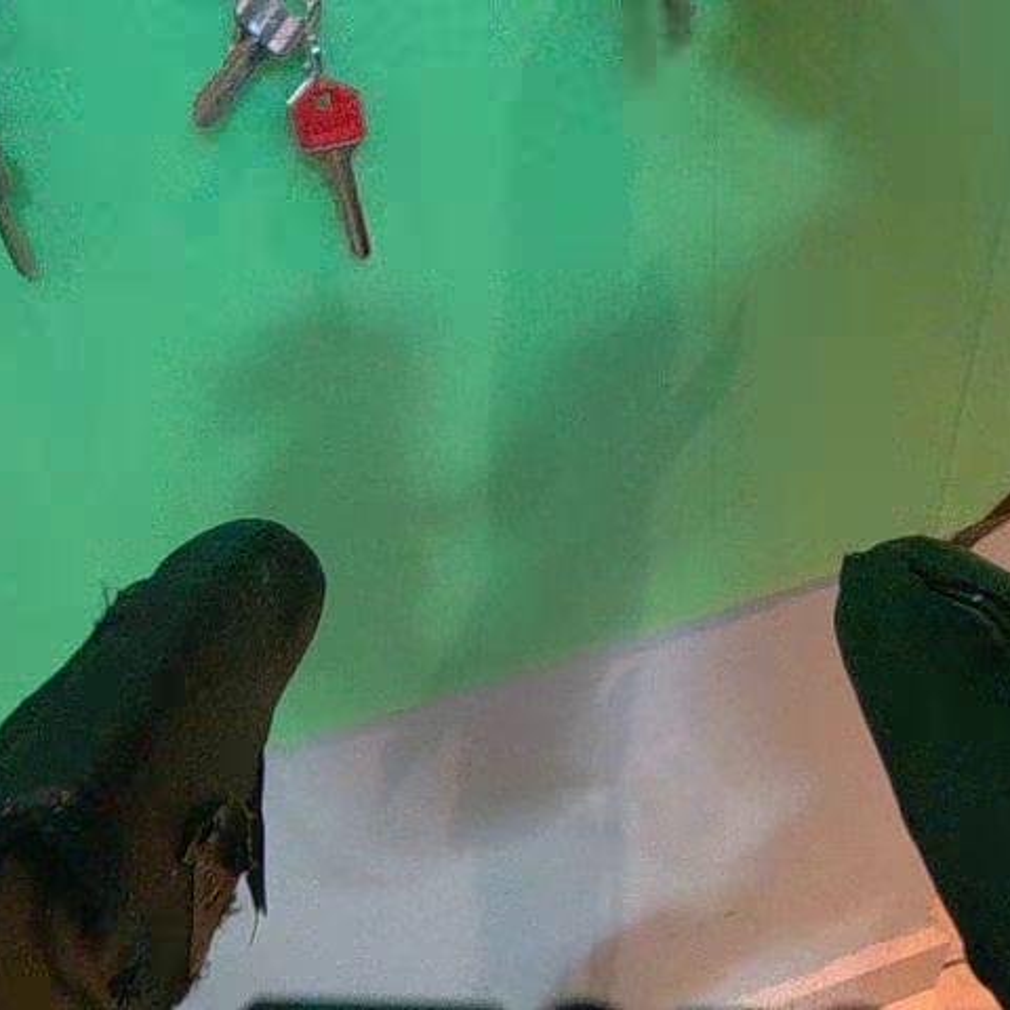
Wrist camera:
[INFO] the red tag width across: 19mm
